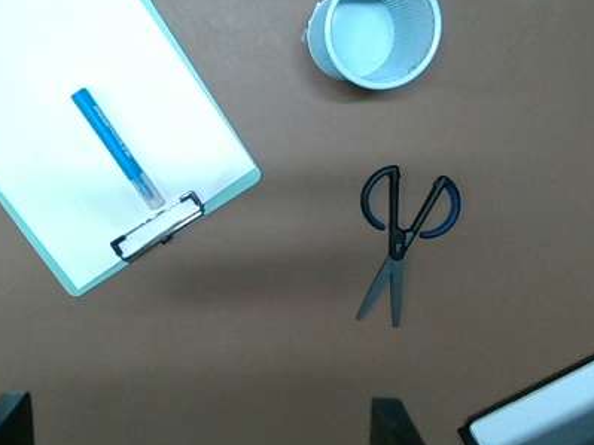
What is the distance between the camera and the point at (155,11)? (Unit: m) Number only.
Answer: 0.500
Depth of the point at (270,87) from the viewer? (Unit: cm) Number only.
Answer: 53.0
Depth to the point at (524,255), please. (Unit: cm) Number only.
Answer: 60.3
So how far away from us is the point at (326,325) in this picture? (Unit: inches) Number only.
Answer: 23.3
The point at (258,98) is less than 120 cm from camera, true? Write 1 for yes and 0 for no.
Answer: 1
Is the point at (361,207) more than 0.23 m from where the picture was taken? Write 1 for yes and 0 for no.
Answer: 1
